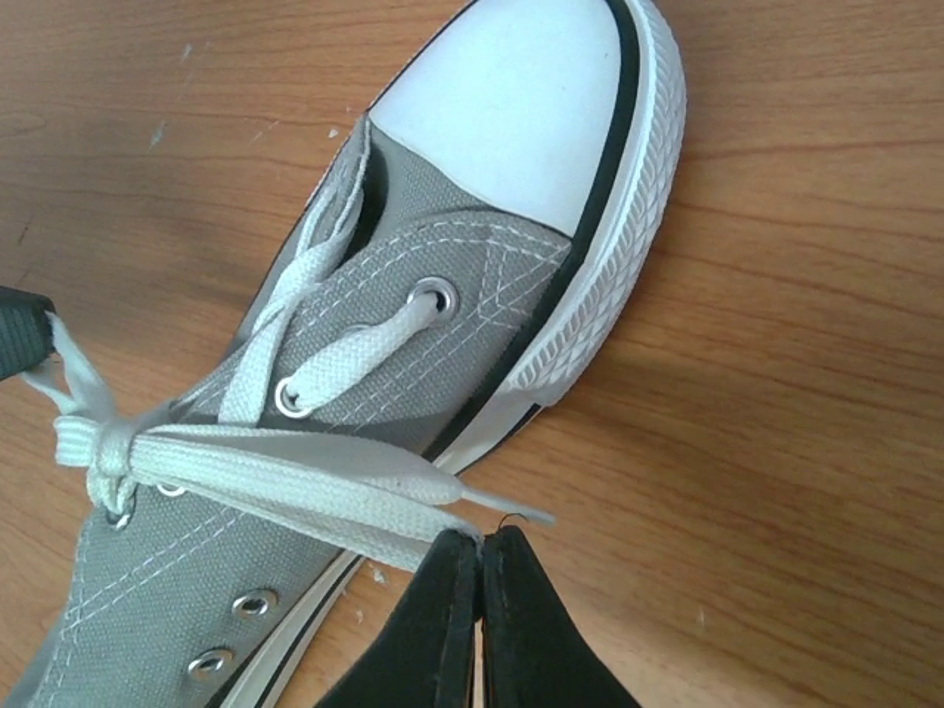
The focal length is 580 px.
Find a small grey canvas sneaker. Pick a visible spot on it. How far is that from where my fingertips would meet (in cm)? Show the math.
Where the fingertips would meet: pixel (479, 557), depth ≈ 9.5 cm
Small grey canvas sneaker: pixel (457, 266), depth ≈ 10.9 cm
Ahead = object depth - fingertip depth = 10.9 - 9.5 = 1.4 cm
Right of the fingertips ≈ -0.4 cm
Down from the fingertips ≈ -5.0 cm
Distance = sqrt(ahead^2 + right^2 + down^2) = sqrt(1.4^2 + (-0.4)^2 + (-5.0)^2) = 5.2 cm
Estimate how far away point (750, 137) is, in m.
0.14
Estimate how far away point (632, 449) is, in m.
0.13
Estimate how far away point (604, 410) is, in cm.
13.9
